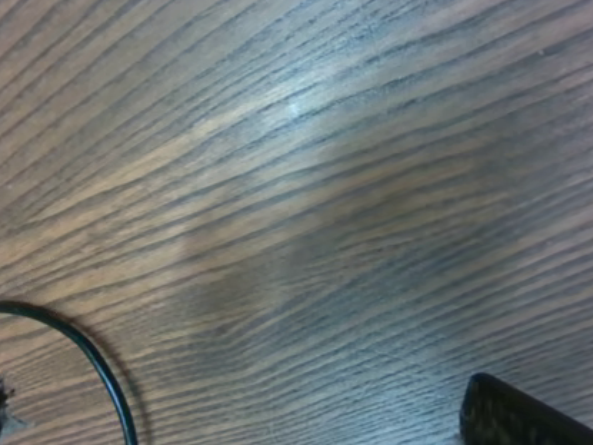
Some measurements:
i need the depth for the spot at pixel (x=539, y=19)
~14.7 centimetres
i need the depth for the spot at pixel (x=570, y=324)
~16.2 centimetres
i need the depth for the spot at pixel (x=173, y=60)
~16.4 centimetres
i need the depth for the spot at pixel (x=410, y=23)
~15.2 centimetres
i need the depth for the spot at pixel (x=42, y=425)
~20.2 centimetres
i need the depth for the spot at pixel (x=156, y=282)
~18.1 centimetres
